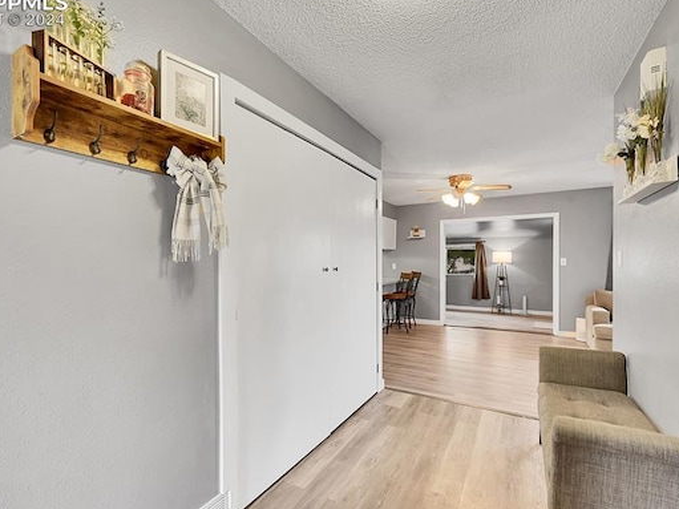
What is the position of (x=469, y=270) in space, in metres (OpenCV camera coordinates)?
(3.45, 0.44, 9.58)

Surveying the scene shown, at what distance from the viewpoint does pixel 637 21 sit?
1817 mm

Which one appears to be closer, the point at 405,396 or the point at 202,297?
the point at 202,297

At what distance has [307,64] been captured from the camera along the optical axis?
2135mm

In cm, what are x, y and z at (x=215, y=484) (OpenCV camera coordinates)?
(-57, 106, 158)

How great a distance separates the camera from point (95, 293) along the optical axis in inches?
44.6

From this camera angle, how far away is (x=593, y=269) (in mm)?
5814

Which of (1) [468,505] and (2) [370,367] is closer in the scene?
(1) [468,505]

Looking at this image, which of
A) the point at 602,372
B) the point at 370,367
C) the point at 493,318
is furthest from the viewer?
the point at 493,318

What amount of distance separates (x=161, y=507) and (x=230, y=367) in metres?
0.57

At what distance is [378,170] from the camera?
3.33 m

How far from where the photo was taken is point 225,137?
5.23ft

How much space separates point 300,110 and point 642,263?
2.11 meters

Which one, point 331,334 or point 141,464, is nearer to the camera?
point 141,464

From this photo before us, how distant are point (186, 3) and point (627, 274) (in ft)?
9.03

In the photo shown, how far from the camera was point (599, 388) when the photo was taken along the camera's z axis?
86.0 inches

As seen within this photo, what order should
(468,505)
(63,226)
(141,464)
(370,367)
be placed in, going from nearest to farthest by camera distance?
1. (63,226)
2. (141,464)
3. (468,505)
4. (370,367)

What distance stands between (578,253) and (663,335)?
4.90 m

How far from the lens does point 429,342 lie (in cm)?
544

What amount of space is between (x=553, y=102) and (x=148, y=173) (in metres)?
2.81

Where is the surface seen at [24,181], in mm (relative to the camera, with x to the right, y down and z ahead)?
(-891, -205, 971)

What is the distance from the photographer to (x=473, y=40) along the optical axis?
6.28 ft

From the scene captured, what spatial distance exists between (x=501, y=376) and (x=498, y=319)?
13.9 feet
